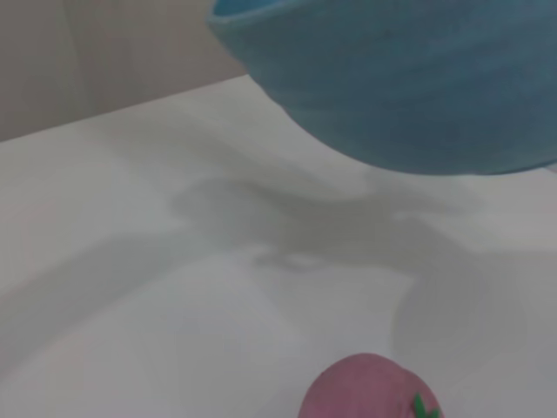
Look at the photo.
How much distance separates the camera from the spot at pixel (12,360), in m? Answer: Roughly 0.290 metres
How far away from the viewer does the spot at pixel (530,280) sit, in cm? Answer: Roughly 32.9 centimetres
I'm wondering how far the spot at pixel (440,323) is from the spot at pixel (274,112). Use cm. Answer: Roughly 32.3 centimetres
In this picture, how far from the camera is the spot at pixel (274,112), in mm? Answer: Roughly 559 millimetres
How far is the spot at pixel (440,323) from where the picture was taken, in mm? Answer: Roughly 301 millimetres
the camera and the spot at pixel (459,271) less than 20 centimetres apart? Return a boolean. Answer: False
